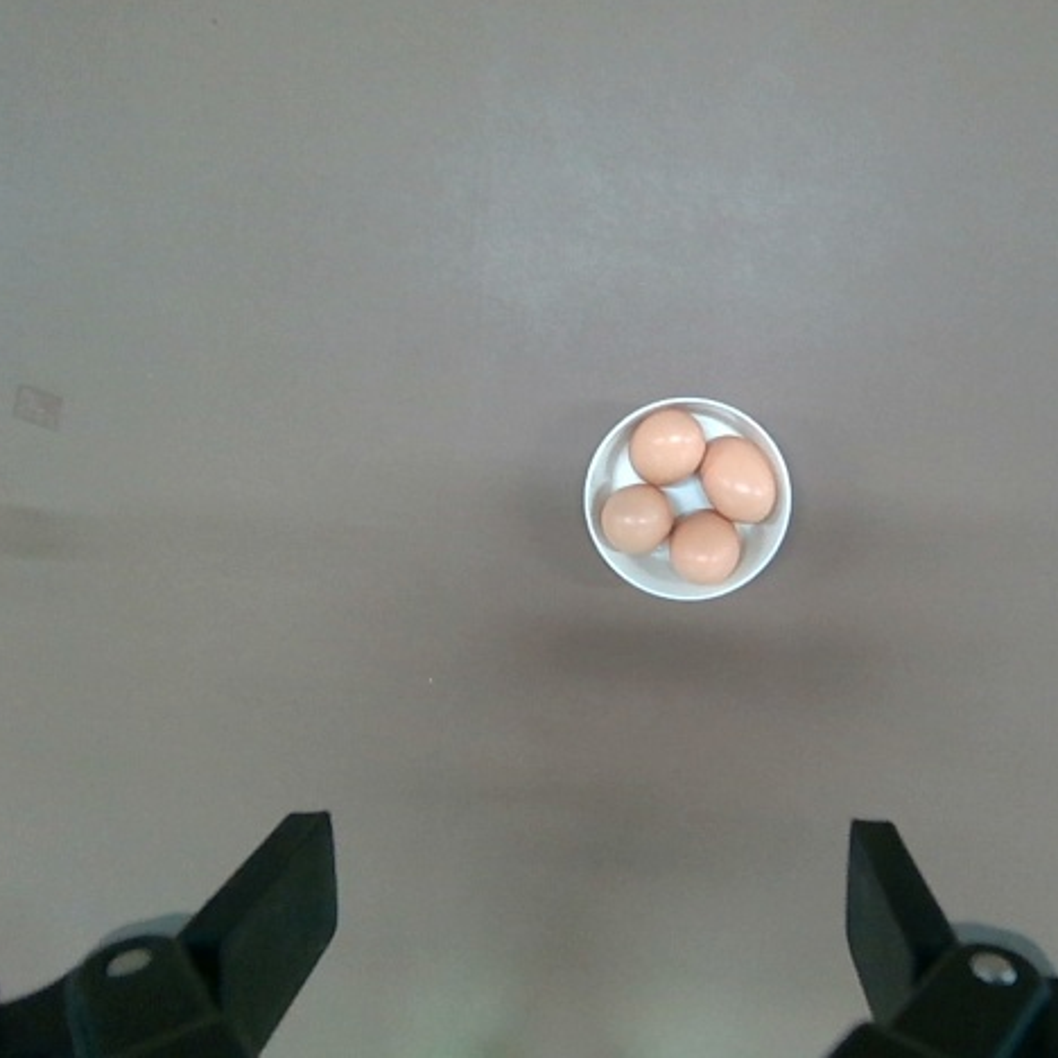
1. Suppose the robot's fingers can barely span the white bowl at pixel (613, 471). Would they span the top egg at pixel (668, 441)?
yes
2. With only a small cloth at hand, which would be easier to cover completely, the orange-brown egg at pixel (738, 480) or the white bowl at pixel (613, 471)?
the orange-brown egg
